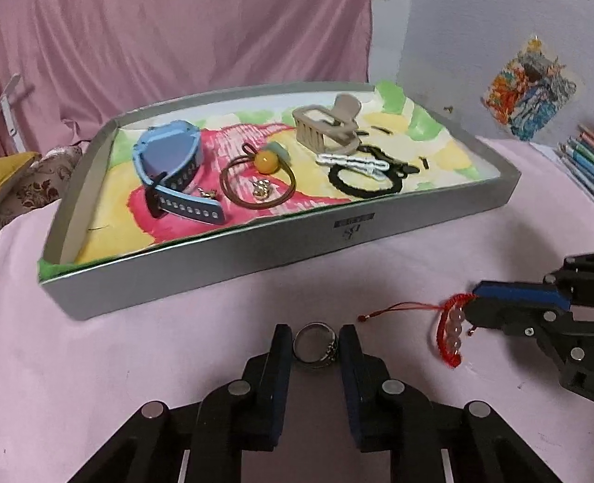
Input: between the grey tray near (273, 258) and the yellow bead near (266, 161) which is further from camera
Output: I think the yellow bead.
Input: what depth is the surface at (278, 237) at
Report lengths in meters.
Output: Estimated at 0.131 meters.
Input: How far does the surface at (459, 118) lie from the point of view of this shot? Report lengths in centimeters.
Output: Approximately 93.4 centimeters.
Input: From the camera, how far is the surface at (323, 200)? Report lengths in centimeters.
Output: The camera is 18.8 centimeters from the surface at (323, 200).
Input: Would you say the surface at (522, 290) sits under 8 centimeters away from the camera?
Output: no
